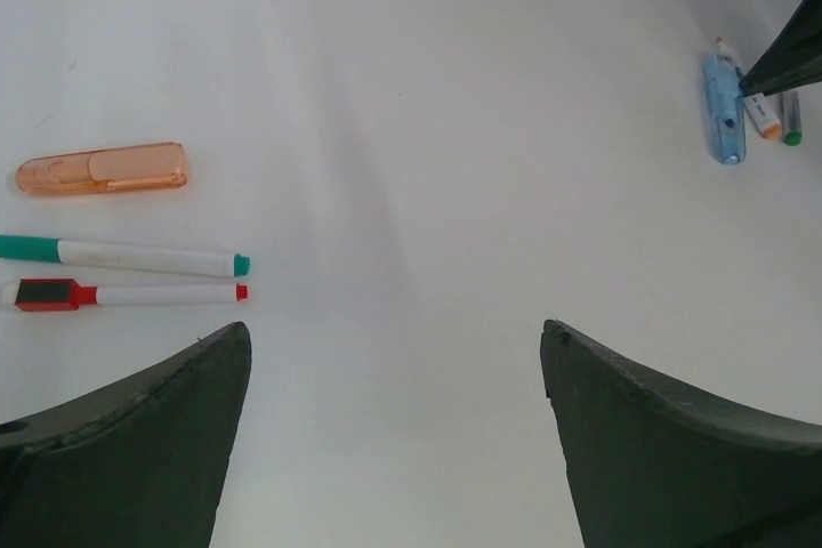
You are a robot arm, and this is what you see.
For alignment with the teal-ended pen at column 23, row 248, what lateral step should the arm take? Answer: 187 millimetres to the left
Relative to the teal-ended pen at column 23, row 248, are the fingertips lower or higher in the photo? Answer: Lower
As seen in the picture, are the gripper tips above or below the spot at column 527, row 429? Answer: Above
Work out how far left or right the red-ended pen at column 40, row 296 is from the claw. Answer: 169 millimetres to the left
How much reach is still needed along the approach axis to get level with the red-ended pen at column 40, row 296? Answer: About 58 millimetres
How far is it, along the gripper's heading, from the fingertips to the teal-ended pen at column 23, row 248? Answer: About 84 millimetres
